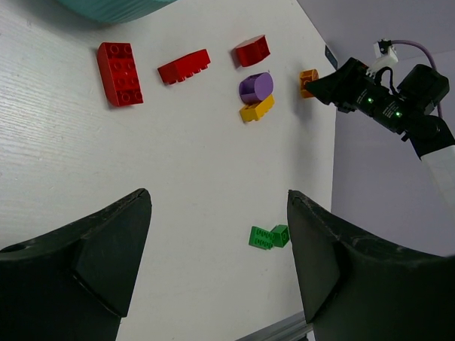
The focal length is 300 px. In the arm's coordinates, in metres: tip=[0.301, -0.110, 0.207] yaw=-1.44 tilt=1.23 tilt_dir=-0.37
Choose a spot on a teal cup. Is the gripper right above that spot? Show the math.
Teal cup: at (108, 1)
Going straight down, the gripper lands at: (49, 192)
Offset right in the image ≈ 0.007 m
Offset up in the image ≈ 0.157 m
Image right, in the arm's axes = (cos(yaw), sin(yaw)) = (cos(-1.44), sin(-1.44)) = (0.130, -0.991)
Image up, in the arm's axes = (-sin(yaw), cos(yaw)) = (0.991, 0.130)
Move = offset right × image right + offset up × image up = 0.007 × (0.130, -0.991) + 0.157 × (0.991, 0.130) = (0.156, 0.013) m
Target = tip + move = (0.301, -0.110) + (0.156, 0.013) = (0.457, -0.097) m
Distance to move = √(0.156² + 0.013²) = 0.157 m
Lined up (within 0.02 m)? 0.157 ≥ 0.02, so no
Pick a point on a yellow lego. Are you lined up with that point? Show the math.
Yellow lego: at (253, 111)
Going straight down, the gripper lands at: (49, 192)
Offset right in the image ≈ 0.285 m
Offset up in the image ≈ 0.129 m
Image right, in the arm's axes = (cos(yaw), sin(yaw)) = (cos(-1.44), sin(-1.44)) = (0.130, -0.991)
Image up, in the arm's axes = (-sin(yaw), cos(yaw)) = (0.991, 0.130)
Move = offset right × image right + offset up × image up = 0.285 × (0.130, -0.991) + 0.129 × (0.991, 0.130) = (0.165, -0.266) m
Target = tip + move = (0.301, -0.110) + (0.165, -0.266) = (0.466, -0.376) m
Distance to move = √(0.165² + (-0.266)²) = 0.313 m
Lined up (within 0.02 m)? 0.313 ≥ 0.02, so no
